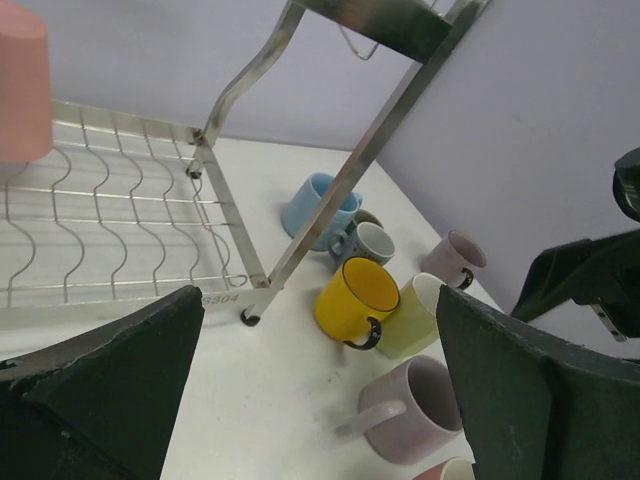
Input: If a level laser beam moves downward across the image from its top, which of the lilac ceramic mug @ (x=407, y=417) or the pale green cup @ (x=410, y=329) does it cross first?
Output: the pale green cup
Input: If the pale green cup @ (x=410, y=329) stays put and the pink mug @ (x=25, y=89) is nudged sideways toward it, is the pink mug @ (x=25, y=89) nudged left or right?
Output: right
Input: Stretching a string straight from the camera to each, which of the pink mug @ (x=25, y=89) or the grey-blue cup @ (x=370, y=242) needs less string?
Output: the pink mug
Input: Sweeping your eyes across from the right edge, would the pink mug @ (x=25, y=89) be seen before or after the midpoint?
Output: after
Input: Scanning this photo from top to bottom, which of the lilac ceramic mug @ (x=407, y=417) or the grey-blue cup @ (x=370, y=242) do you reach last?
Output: the lilac ceramic mug
